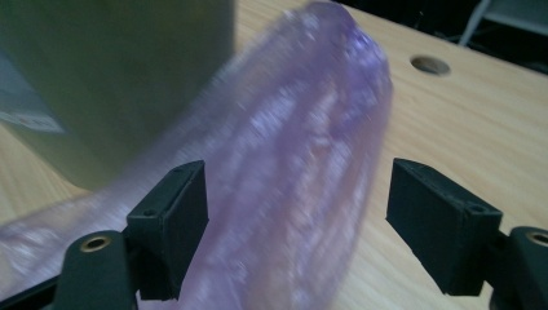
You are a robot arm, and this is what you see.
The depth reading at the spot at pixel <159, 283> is 68 millimeters.
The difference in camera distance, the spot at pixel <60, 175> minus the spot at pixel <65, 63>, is 77 millimeters.
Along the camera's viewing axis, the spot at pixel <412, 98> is 308 millimeters out.
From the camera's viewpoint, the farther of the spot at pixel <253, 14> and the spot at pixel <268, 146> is the spot at pixel <253, 14>.
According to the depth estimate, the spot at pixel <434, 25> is 1802 millimeters from the camera.
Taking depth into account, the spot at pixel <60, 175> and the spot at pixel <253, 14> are 359 millimeters apart.
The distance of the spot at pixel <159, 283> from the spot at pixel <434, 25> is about 2216 millimeters.
